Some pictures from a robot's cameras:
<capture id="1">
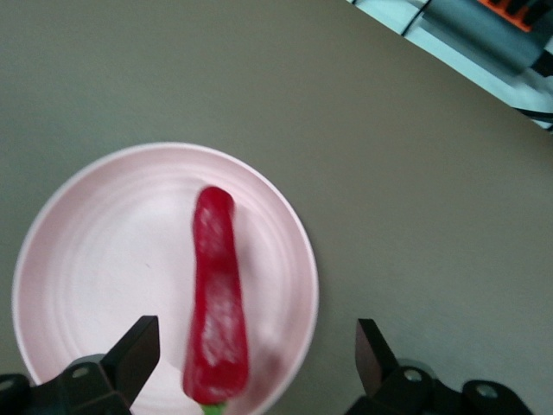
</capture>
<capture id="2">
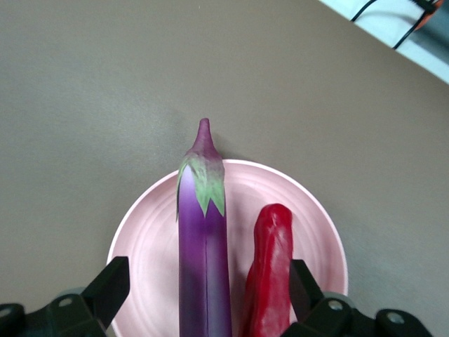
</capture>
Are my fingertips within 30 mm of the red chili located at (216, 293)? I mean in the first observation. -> no
